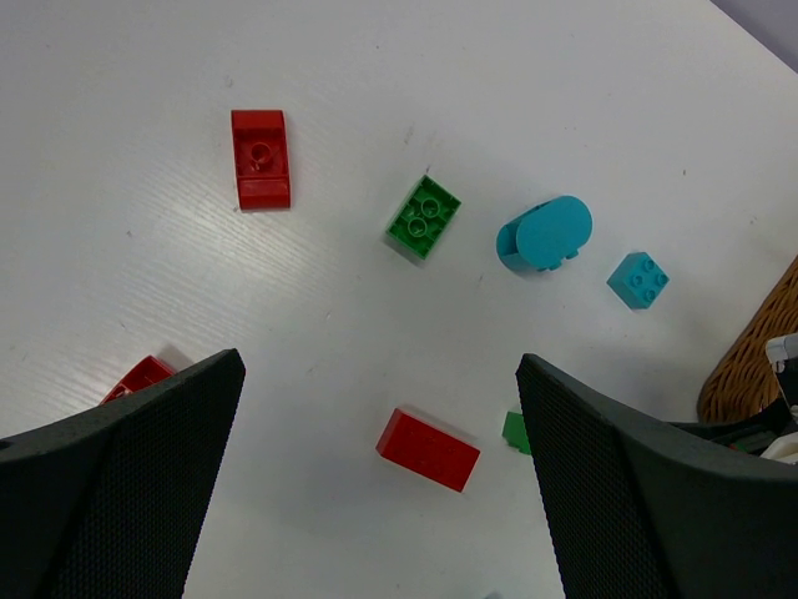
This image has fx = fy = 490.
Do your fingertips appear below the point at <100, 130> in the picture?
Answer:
Yes.
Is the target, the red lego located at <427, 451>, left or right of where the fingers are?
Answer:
Right.
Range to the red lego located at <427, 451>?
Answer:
About 32.3 centimeters.
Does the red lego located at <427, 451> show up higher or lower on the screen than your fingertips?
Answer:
Lower.
